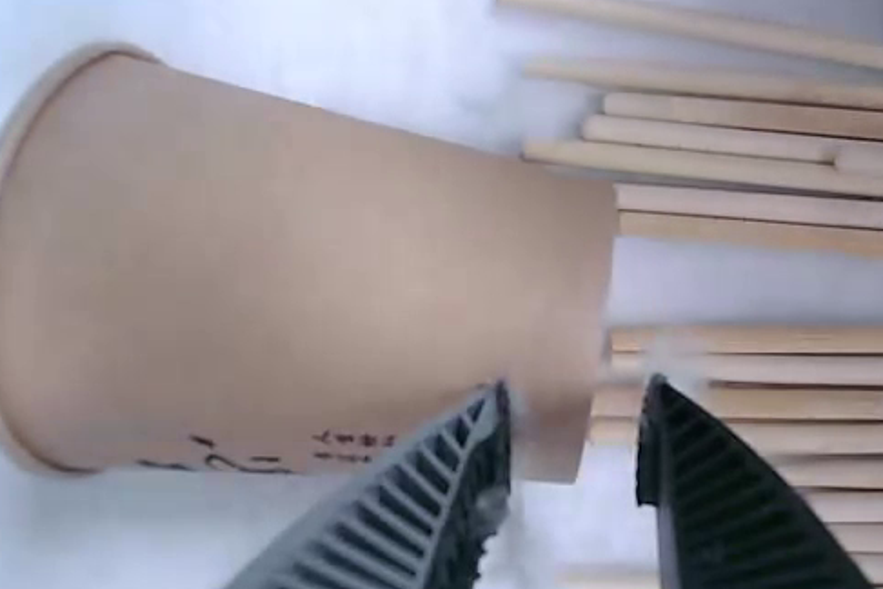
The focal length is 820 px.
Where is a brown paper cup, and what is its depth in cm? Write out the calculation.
Pixel: (233, 277)
Endpoints: (290, 470), (296, 105)
Apparent size = √((296 - 290)² + (470 - 105)²) = 365 px
Actual size ≈ 6.4 cm
Depth = focal length · actual size / apparent size = 820 · 6.4 / 365 = 14.4 cm
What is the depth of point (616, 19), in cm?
17.3
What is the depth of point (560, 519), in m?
0.17
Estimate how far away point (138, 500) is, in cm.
17.9
